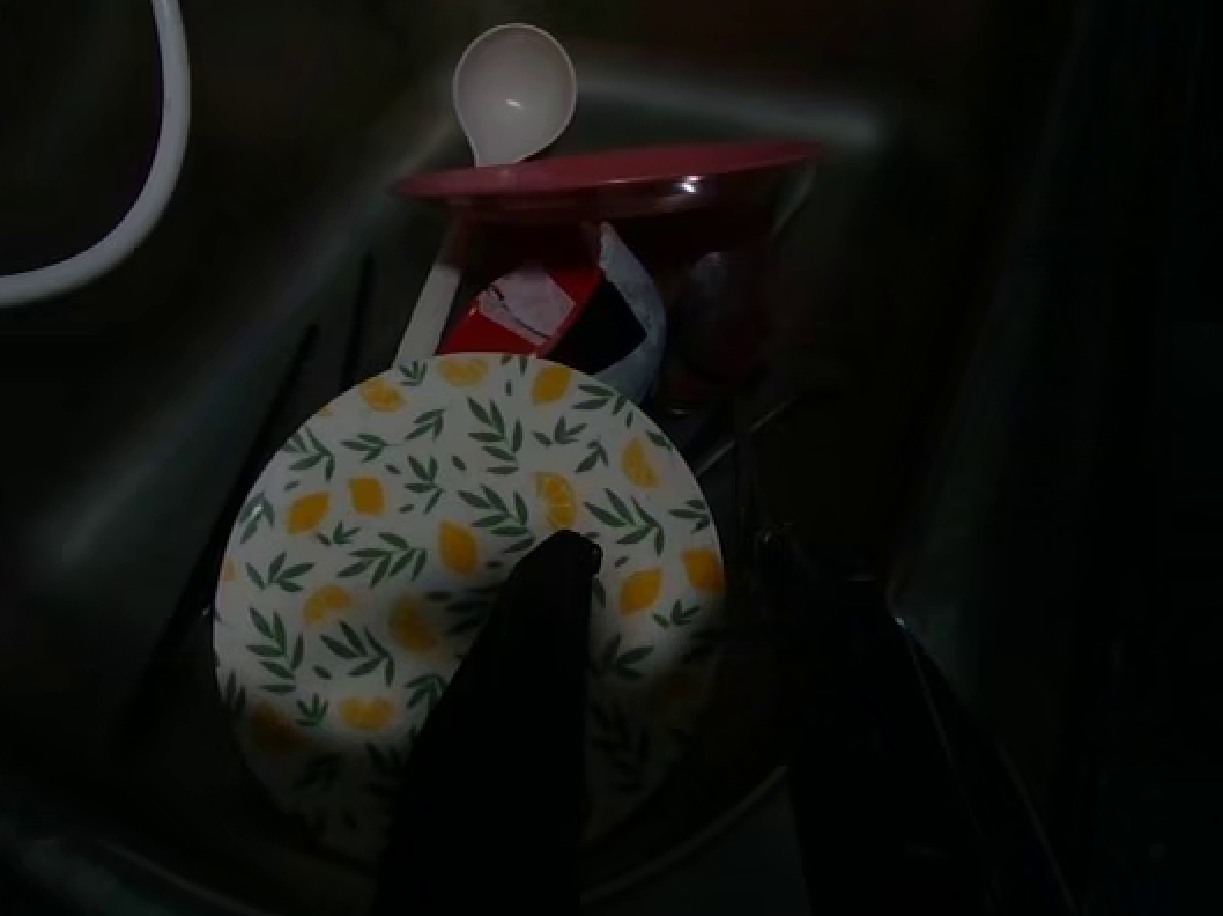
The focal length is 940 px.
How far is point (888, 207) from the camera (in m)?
0.48
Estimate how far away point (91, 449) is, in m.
0.40
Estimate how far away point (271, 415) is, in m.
0.44
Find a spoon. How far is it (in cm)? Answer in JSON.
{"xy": [516, 75], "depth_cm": 54.7}
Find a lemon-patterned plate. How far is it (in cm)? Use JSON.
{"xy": [387, 523], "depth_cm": 35.3}
